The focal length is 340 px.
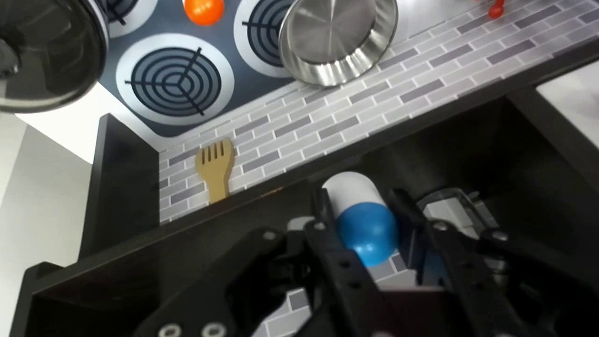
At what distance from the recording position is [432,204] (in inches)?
9.63

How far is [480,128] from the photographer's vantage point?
0.192 meters

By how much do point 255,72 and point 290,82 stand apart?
0.141 ft

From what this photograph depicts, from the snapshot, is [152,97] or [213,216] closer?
[213,216]

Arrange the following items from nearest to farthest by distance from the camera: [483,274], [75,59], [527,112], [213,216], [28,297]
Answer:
[483,274] → [527,112] → [213,216] → [28,297] → [75,59]

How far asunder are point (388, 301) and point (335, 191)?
0.079 metres

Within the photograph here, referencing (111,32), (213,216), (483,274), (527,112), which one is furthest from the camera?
(111,32)

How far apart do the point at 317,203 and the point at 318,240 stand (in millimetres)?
36

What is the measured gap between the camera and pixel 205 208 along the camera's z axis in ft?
0.658

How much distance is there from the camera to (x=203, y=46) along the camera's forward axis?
342mm

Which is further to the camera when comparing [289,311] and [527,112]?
[289,311]

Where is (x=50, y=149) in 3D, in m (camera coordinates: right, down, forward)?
(-0.472, -0.039, 0.653)

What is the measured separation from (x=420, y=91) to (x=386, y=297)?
11.60 inches

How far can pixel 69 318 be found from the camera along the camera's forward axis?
0.233 meters

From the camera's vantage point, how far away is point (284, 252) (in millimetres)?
119

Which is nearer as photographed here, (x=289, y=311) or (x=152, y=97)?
(x=289, y=311)

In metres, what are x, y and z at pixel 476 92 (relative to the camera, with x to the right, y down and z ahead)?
(0.092, -0.040, 0.179)

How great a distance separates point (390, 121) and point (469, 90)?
79 mm

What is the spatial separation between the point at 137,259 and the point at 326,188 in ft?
0.424

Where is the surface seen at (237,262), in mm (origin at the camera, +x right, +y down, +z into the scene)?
(-19, 28, 104)

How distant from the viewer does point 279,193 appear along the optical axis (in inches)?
7.54

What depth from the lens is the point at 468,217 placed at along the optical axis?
237 millimetres

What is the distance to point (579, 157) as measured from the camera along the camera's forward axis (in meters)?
0.148
